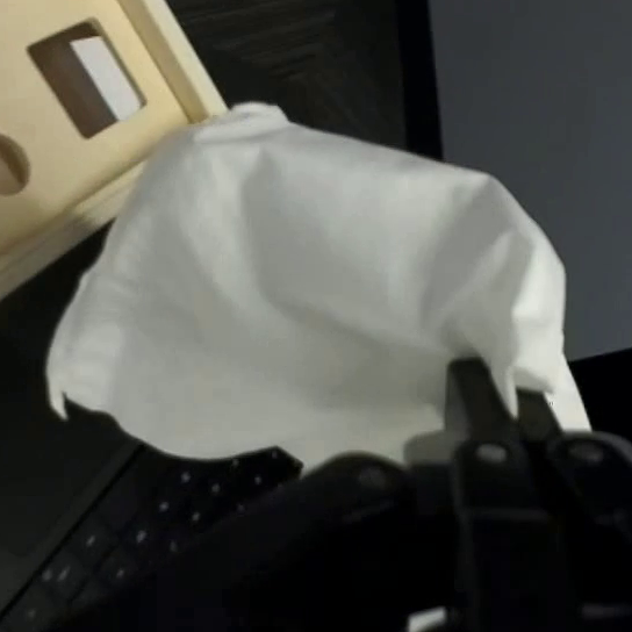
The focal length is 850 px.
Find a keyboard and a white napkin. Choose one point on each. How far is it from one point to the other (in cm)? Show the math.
Keyboard: at (171, 495), depth ≈ 42.5 cm
White napkin: at (321, 263), depth ≈ 16.6 cm
Gap in the image plane ≈ 12.5 cm
Depth gap = 42.5 − 16.6 = 25.9 cm
Distance = √(gap in the image plane² + depth gap²) = √(12.5² + 25.9²) = 28.8 cm
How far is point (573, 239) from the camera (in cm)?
174.8
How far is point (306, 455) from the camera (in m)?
0.185
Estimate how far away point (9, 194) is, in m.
0.269
